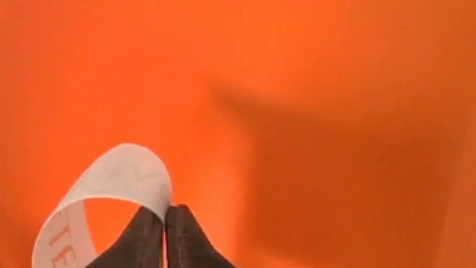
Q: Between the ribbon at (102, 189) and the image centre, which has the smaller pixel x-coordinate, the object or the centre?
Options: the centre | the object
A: the object
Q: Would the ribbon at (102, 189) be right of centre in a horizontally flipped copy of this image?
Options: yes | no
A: yes
